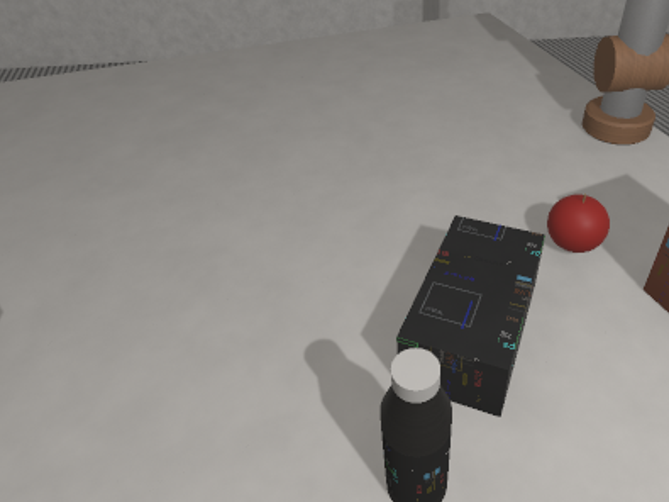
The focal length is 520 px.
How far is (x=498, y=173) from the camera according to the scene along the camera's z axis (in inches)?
27.82

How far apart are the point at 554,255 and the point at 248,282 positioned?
351 mm

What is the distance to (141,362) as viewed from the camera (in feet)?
1.770

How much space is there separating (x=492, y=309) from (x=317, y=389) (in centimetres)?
17.5

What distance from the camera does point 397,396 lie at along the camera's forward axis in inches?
12.71

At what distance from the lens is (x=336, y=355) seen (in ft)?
1.692

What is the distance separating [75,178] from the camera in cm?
80.0

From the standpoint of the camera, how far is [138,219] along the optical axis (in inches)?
28.02

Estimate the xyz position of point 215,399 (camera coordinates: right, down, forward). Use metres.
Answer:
(-0.105, 0.133, 0.497)

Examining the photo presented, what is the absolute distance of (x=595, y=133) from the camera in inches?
29.11

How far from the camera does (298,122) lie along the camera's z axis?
2.838 feet

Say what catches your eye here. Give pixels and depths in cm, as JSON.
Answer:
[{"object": "bottle", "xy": [415, 433], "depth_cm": 32.5}]

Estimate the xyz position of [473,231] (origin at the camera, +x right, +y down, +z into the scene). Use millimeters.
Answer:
(141, -20, 519)
